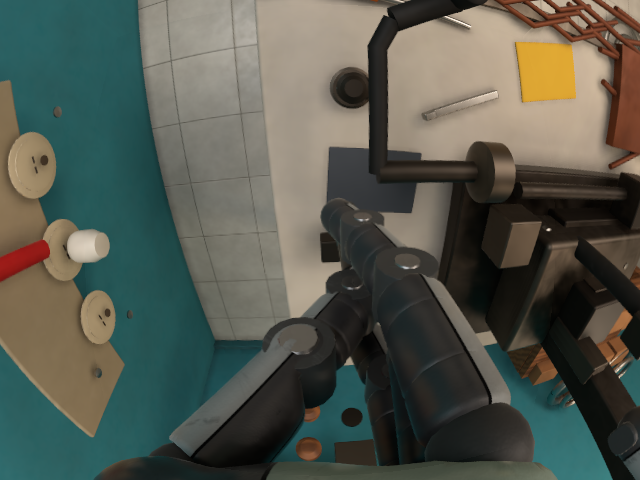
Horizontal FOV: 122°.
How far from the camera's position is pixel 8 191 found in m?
0.374

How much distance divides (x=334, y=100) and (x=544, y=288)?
1.854 ft

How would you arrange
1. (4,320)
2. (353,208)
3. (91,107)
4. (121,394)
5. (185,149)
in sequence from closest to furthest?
(353,208)
(4,320)
(91,107)
(121,394)
(185,149)

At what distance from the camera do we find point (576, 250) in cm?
45.3

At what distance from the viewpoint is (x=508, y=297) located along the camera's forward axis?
59.5cm

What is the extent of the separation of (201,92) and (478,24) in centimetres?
112.5

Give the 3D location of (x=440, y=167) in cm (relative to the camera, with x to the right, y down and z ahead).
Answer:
(17.8, -10.7, 41.1)

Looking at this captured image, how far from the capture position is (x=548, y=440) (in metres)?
1.053

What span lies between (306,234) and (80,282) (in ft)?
2.450

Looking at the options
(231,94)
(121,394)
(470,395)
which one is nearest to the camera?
(470,395)

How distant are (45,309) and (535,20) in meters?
1.230

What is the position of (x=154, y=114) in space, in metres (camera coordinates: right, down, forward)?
(-0.771, -0.585, 1.166)

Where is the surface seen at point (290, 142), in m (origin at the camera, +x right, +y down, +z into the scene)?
(-0.054, -0.178, 0.527)

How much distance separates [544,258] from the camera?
1.540ft

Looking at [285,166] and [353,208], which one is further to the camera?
[285,166]

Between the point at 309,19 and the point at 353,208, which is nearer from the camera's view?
the point at 353,208

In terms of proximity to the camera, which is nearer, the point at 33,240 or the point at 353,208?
the point at 353,208

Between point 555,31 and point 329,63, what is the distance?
51.6 cm

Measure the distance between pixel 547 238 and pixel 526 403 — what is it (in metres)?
1.503

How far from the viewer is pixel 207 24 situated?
3.226ft

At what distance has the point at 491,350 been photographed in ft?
5.565

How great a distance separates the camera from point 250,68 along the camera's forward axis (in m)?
1.102

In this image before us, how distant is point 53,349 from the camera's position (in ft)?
1.549
